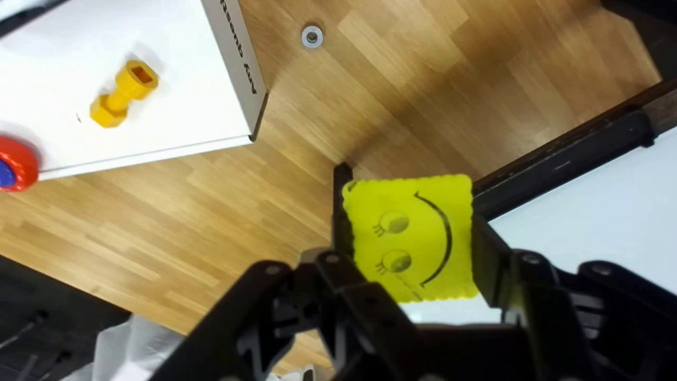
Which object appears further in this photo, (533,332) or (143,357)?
(143,357)

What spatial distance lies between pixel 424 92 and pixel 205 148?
0.880 feet

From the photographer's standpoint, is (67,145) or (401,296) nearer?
(401,296)

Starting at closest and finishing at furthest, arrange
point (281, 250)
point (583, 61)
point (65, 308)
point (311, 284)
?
point (311, 284) → point (583, 61) → point (281, 250) → point (65, 308)

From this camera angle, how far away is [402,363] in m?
0.074

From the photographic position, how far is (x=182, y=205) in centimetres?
61.3

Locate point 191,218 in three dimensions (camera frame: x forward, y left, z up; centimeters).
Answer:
(63.1, 23.9, -4.3)

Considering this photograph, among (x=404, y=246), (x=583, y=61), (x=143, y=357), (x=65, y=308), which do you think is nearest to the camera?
(x=404, y=246)

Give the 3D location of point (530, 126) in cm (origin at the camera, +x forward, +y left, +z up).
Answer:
(50.9, -25.1, 8.6)

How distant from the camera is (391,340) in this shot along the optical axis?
0.270ft

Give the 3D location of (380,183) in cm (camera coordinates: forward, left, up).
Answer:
(15.4, -1.6, 0.4)

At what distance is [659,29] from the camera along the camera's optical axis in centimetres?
33.3

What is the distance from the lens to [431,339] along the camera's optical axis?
0.292 ft

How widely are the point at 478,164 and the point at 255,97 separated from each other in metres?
0.324

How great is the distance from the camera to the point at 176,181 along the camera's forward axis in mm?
583

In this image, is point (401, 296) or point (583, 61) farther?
point (583, 61)

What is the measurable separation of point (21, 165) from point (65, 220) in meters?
0.275

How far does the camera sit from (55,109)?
1.264 feet

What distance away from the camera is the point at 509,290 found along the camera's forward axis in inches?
4.82

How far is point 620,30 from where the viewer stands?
1.408 ft

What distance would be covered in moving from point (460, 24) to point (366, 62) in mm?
110

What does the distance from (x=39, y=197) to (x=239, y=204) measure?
309mm

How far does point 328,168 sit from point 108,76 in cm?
29.2
